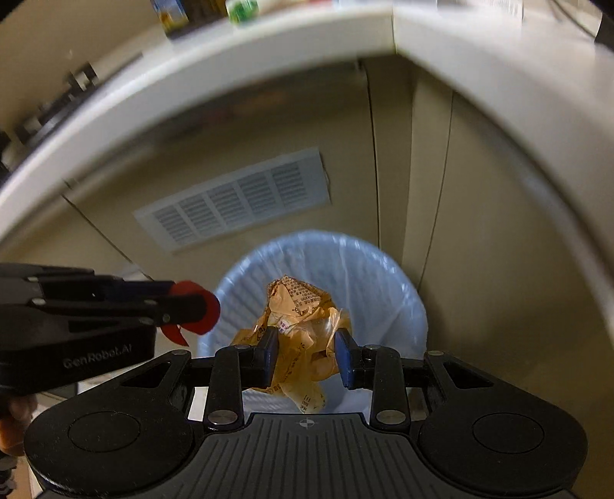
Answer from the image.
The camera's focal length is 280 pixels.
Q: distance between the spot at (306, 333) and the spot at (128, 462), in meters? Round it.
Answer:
0.11 m.
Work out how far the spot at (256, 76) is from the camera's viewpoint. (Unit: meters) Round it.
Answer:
0.19 m.
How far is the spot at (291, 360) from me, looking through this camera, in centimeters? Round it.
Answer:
13 cm.
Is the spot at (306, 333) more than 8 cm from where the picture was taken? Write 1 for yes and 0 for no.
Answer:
1
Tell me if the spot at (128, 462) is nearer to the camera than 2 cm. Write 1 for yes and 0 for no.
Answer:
0
